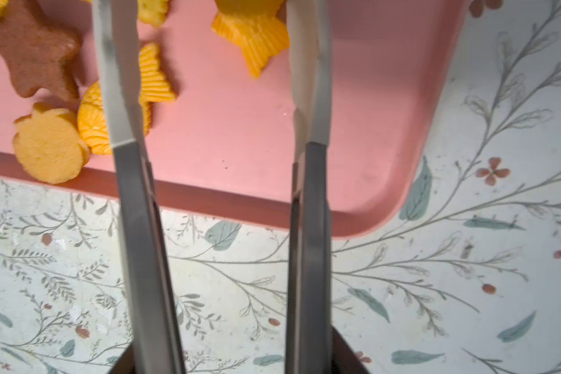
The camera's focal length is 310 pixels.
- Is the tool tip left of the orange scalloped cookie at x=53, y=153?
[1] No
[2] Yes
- 1
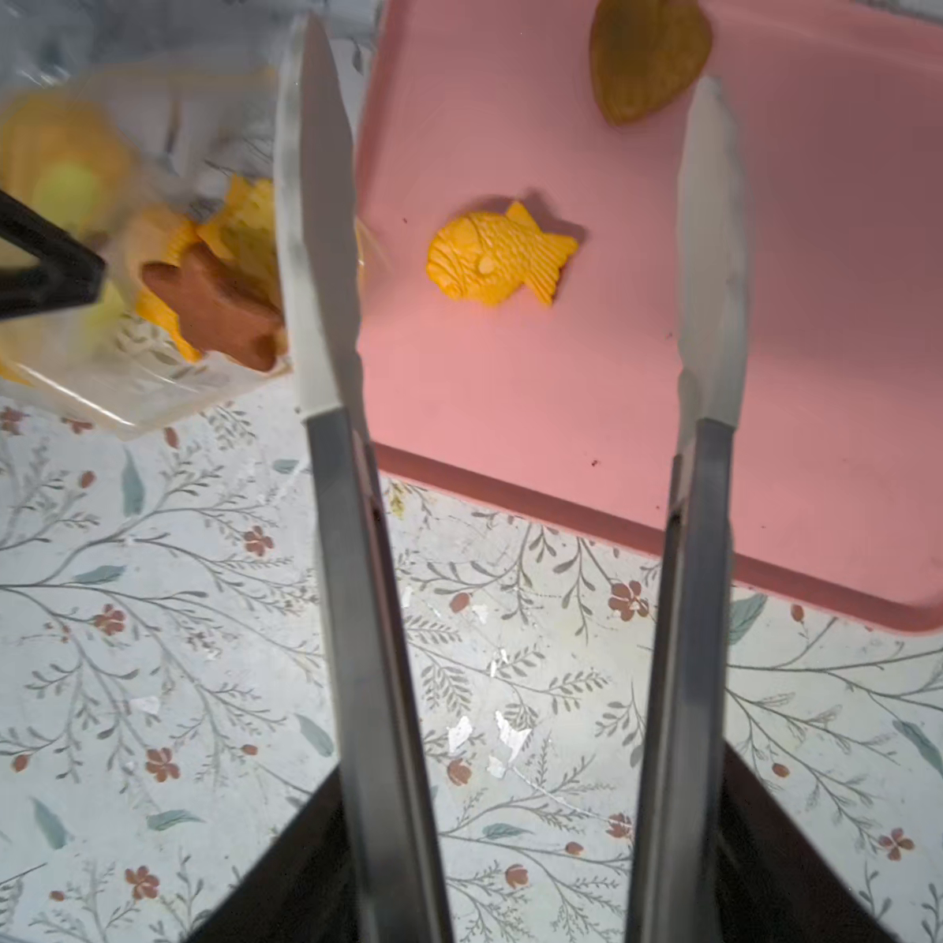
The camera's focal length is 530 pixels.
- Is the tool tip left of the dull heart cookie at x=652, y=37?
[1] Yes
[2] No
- 1
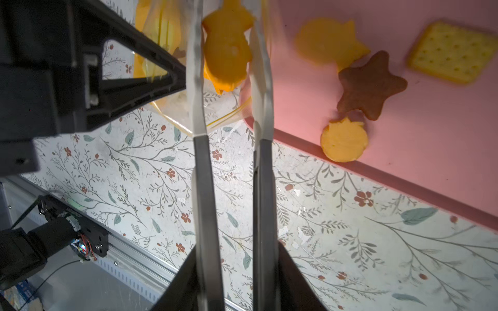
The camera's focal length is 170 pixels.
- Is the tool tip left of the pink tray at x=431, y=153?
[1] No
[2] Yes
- 2
